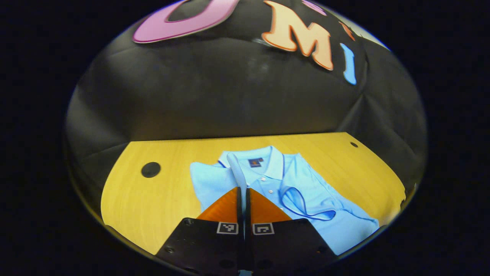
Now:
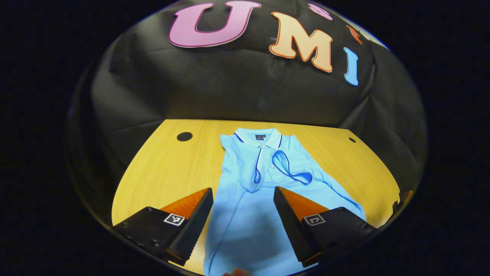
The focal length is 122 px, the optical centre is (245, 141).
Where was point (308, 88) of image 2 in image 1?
[308, 89]
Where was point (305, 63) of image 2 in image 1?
[306, 58]
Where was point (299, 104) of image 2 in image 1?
[298, 110]
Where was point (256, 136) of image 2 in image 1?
[250, 162]
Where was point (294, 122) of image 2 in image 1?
[292, 132]
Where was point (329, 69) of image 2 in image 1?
[330, 67]
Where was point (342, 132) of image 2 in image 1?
[342, 137]
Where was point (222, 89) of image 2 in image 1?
[195, 96]
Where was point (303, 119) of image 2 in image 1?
[302, 128]
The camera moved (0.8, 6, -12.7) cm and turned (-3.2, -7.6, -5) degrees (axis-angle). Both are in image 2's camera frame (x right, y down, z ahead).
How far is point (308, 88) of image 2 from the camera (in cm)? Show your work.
In image 1: (308, 89)
Lens distortion: too large to triangulate
Estimated depth ≈ 42.8 cm
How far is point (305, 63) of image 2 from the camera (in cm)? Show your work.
In image 1: (306, 58)
Lens distortion: too large to triangulate
Estimated depth ≈ 34.7 cm
